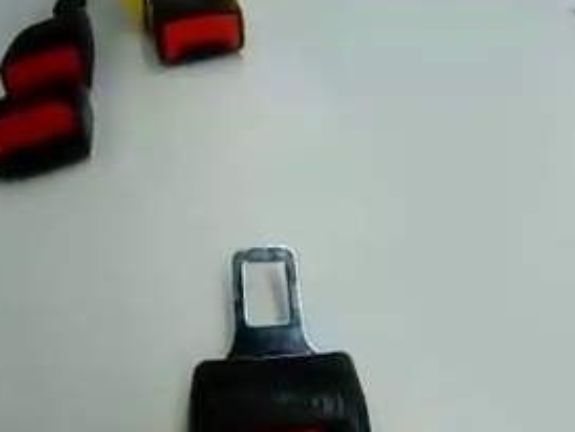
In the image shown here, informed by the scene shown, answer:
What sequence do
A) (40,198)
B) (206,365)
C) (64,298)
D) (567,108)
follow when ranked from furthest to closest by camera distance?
(567,108) > (40,198) > (64,298) > (206,365)

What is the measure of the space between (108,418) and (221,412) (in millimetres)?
44

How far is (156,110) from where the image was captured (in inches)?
8.96

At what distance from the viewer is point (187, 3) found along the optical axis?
0.236 m

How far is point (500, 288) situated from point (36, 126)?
212 millimetres

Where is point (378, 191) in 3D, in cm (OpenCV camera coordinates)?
(4.1, -1.1, 19.9)

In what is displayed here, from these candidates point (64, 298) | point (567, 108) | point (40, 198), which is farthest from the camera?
point (567, 108)

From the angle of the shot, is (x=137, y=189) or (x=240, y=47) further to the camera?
(x=240, y=47)

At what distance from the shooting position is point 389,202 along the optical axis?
0.640 feet

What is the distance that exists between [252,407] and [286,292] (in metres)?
0.053

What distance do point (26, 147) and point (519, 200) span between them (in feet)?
0.776

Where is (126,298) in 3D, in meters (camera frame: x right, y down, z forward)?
(-0.059, 0.030, 0.155)

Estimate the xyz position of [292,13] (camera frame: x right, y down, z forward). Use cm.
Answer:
(0.5, -14.9, 30.3)

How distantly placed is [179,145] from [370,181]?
3.61 inches

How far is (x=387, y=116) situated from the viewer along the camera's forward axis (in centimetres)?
23.6

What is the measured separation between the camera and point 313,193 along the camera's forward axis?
19.5 centimetres

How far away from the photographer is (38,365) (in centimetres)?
13.5

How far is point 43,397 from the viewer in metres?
0.128

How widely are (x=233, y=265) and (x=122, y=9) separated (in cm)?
25.7

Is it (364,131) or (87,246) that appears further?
(364,131)

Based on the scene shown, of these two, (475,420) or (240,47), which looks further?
(240,47)

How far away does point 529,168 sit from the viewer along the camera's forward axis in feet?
0.729

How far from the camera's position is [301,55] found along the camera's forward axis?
0.889 ft
